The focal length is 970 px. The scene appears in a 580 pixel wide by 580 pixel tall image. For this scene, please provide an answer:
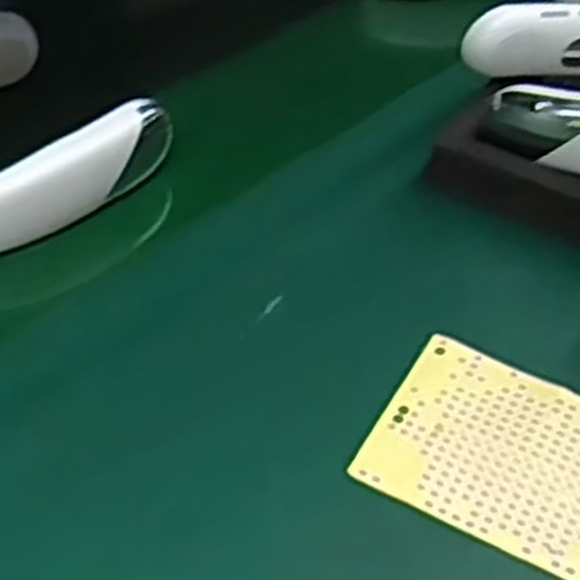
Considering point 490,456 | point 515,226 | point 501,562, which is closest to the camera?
point 501,562

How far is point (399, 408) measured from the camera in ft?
1.657

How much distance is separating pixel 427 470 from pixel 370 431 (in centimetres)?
3.6

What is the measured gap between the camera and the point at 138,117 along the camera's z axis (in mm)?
617

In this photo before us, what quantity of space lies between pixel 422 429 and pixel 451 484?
3.6 centimetres

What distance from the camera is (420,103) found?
2.309 feet

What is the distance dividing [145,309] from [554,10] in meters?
0.348

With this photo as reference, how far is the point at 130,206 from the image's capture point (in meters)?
0.679

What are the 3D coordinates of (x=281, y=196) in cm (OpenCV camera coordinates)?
(-0.6, -6.2, 66.0)

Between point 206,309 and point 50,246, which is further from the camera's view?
point 50,246

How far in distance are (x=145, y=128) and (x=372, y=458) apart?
26.9 cm

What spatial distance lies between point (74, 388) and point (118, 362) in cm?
2.9

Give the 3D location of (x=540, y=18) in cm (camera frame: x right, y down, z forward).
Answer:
(16.7, -18.1, 67.3)

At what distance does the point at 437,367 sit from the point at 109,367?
0.179 meters

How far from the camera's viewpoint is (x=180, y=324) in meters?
0.557

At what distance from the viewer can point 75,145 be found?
59.8cm

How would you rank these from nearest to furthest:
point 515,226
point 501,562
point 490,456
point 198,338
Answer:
point 501,562
point 490,456
point 198,338
point 515,226

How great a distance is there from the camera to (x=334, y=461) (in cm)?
48.0

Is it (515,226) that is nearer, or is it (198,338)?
(198,338)

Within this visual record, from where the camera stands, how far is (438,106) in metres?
0.687

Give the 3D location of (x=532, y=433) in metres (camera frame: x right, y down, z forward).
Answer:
(0.124, 0.074, 0.503)

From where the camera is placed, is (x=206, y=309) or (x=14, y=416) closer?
(x=14, y=416)

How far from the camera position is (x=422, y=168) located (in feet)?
2.136
